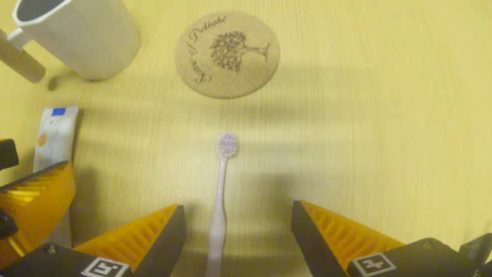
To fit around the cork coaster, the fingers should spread 8.5 cm.
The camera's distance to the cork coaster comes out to 20.7 cm.
